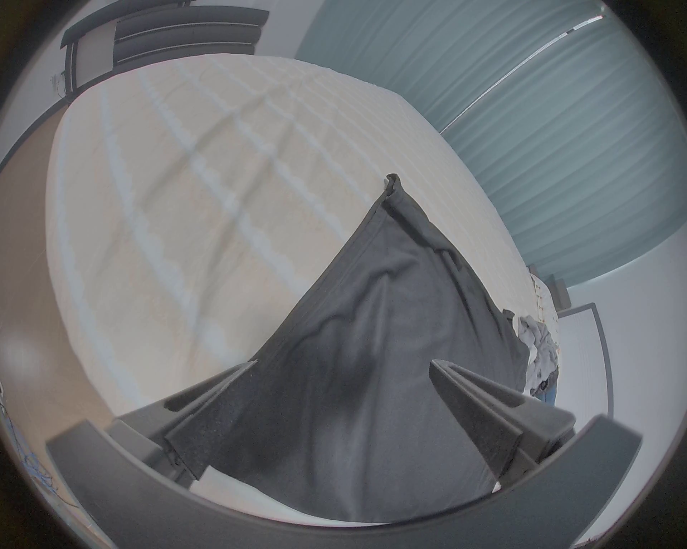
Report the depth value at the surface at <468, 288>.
277 millimeters
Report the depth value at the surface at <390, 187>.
253 millimeters
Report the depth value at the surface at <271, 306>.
135 millimeters
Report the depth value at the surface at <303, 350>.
124 millimeters
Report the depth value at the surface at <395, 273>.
193 millimeters
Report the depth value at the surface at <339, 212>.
202 millimeters
